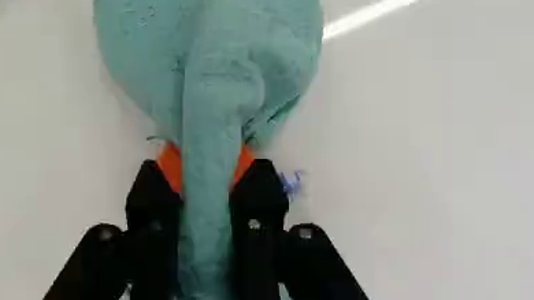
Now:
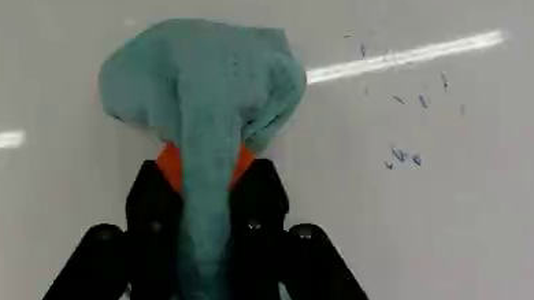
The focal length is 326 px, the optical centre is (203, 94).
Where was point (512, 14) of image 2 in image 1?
[374, 53]
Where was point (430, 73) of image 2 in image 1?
hidden
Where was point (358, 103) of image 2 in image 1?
hidden
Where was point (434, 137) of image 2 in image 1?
hidden
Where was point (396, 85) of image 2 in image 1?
hidden
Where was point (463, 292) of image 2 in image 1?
out of view
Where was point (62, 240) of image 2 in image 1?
out of view
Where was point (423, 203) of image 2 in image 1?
out of view
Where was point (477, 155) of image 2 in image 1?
out of view
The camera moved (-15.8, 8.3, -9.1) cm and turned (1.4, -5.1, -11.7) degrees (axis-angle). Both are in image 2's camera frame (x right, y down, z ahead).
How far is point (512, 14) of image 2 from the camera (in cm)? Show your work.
In image 1: (374, 53)
Lens distortion: too large to triangulate
Depth by eye: about 31.6 cm
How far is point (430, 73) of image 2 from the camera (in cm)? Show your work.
In image 1: hidden, so can't triangulate
Depth by eye: about 29.0 cm
